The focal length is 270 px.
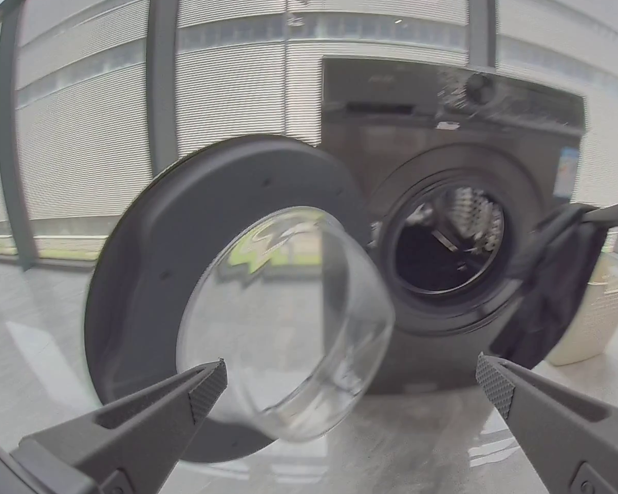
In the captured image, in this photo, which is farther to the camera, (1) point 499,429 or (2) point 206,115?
(2) point 206,115

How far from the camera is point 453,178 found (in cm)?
45.5

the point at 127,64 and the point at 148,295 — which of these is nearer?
the point at 148,295

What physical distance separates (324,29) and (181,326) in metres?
1.242

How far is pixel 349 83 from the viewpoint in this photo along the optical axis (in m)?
0.405

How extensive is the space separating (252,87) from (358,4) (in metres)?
0.612

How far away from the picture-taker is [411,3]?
0.853m

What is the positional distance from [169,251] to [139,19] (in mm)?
1420

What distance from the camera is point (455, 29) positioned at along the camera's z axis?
84.5cm

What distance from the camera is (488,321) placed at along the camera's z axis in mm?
571

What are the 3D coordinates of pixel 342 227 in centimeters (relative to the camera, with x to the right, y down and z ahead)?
(5.0, -2.8, 39.2)

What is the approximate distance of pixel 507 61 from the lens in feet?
2.956

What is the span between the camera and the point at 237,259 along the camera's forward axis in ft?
0.873

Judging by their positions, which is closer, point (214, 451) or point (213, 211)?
point (213, 211)

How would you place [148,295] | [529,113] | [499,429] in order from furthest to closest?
[499,429], [529,113], [148,295]

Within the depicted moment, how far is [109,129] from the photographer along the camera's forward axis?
1102 mm

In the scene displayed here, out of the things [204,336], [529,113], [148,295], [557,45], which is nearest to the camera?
[148,295]

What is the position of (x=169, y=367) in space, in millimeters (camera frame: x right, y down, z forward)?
(-135, 116, 234)

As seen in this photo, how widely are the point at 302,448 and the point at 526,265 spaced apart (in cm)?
64.8

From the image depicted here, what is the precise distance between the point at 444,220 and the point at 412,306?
1.148 ft

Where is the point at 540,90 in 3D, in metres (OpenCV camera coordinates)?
(0.447, -0.308, 0.350)

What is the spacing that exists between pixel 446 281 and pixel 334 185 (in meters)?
0.487

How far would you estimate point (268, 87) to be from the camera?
3.542 ft
